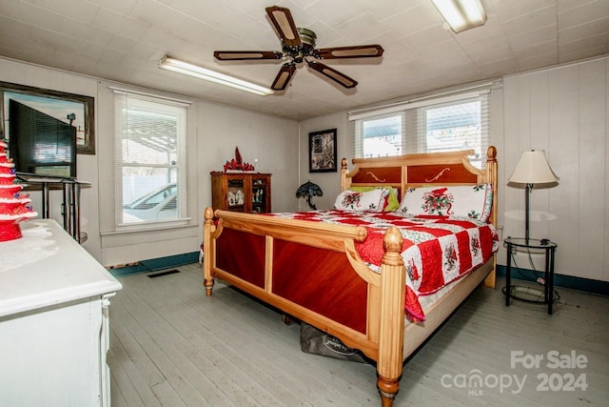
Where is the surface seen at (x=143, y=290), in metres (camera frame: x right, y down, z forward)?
(-1.71, 0.92, 3.14)

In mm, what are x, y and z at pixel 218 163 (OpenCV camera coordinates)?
(-1334, -619, 4578)

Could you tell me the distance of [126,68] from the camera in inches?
125

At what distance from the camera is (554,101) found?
3164 millimetres

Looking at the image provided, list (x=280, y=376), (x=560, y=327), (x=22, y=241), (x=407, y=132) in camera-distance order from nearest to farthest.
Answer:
(x=22, y=241), (x=280, y=376), (x=560, y=327), (x=407, y=132)

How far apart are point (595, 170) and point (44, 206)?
5.40 meters

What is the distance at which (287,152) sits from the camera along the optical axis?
556 cm

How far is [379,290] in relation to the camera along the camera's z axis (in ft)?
5.16

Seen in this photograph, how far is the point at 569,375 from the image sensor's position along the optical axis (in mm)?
1771

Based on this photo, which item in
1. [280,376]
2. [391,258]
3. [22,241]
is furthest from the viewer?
[280,376]

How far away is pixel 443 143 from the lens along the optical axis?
3.90 meters

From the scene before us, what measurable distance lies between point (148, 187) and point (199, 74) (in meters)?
1.69

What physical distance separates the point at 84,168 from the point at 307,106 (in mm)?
3087

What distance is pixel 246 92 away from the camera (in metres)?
4.05

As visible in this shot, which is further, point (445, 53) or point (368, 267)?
point (445, 53)

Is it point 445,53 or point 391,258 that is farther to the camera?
point 445,53

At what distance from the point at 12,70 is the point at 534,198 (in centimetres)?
568

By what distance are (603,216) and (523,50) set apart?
1832 mm

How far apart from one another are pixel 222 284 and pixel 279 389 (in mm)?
1840

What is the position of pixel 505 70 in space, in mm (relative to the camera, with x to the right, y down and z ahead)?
(2214, -1466, 3252)

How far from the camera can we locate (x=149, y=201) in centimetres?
398

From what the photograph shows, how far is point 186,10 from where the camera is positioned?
2.16 metres

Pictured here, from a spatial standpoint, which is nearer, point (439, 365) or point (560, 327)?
point (439, 365)
